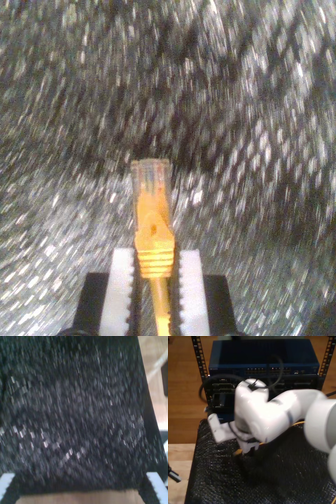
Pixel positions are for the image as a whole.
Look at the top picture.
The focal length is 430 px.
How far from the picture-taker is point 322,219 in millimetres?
247

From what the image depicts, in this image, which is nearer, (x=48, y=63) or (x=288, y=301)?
(x=48, y=63)

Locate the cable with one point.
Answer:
[154, 239]

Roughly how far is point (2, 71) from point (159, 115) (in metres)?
0.076

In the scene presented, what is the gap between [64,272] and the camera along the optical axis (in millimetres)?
234

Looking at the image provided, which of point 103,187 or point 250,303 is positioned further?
point 250,303

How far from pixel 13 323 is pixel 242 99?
17.5 cm

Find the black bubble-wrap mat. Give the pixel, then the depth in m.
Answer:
(16, 105), 0.202 m

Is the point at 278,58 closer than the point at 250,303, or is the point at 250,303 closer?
the point at 278,58

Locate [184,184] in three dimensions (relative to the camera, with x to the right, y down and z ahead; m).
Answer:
(0.009, 0.009, 0.228)

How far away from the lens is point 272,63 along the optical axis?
21.1cm

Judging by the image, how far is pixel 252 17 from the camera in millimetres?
202

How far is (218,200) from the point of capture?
23.4 cm

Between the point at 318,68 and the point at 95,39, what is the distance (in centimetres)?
11.0

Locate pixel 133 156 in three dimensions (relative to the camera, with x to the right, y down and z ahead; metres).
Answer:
(-0.018, -0.006, 0.218)

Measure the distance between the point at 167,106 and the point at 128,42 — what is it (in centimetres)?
3.6

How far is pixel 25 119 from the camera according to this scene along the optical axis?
205 millimetres

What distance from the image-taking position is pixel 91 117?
209 millimetres

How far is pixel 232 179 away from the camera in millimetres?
230
